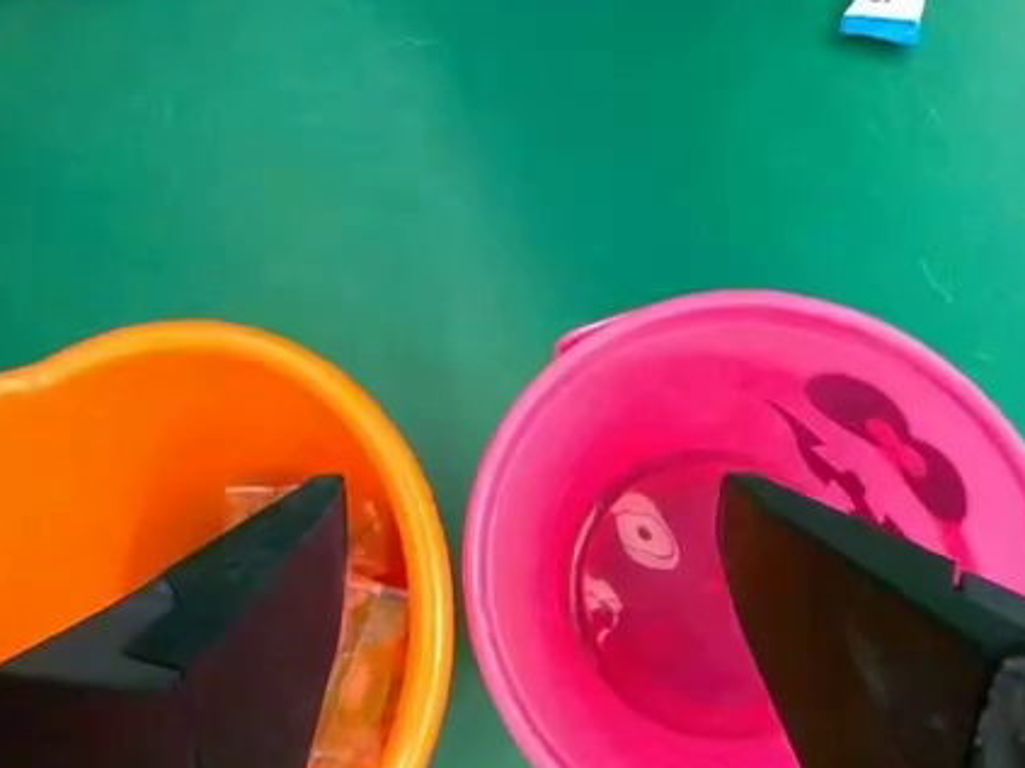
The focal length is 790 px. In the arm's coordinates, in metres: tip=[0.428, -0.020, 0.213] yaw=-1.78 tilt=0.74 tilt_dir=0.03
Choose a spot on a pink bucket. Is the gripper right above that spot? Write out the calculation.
Pink bucket: at (653, 602)
Going straight down, the gripper lands at: (614, 612)
Offset right in the picture ≈ 0.015 m
Offset up in the picture ≈ 0.003 m
Picture right, in the arm's axes = (cos(yaw), sin(yaw)) = (cos(-1.78), sin(-1.78)) = (-0.208, -0.978)
Picture up, in the arm's axes = (-sin(yaw), cos(yaw)) = (0.978, -0.208)
Move = offset right × picture right + offset up × picture up = 0.015 × (-0.208, -0.978) + 0.003 × (0.978, -0.208) = (0.000, -0.015) m
Target = tip + move = (0.428, -0.020) + (0.000, -0.015) = (0.428, -0.035) m
Distance to move = √(0.000² + (-0.015)²) = 0.015 m
Lined up (within 0.02 m)? 0.015 < 0.02, so yes
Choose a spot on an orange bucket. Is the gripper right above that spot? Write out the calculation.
Orange bucket: at (146, 493)
Going straight down, the gripper lands at: (614, 612)
Offset right in the picture ≈ -0.163 m
Offset up in the picture ≈ 0.038 m
Picture right, in the arm's axes = (cos(yaw), sin(yaw)) = (cos(-1.78), sin(-1.78)) = (-0.208, -0.978)
Picture up, in the arm's axes = (-sin(yaw), cos(yaw)) = (0.978, -0.208)
Move = offset right × picture right + offset up × picture up = -0.163 × (-0.208, -0.978) + 0.038 × (0.978, -0.208) = (0.071, 0.152) m
Target = tip + move = (0.428, -0.020) + (0.071, 0.152) = (0.499, 0.132) m
Distance to move = √(0.071² + 0.152²) = 0.168 m
Lined up (within 0.02 m)? 0.168 ≥ 0.02, so no
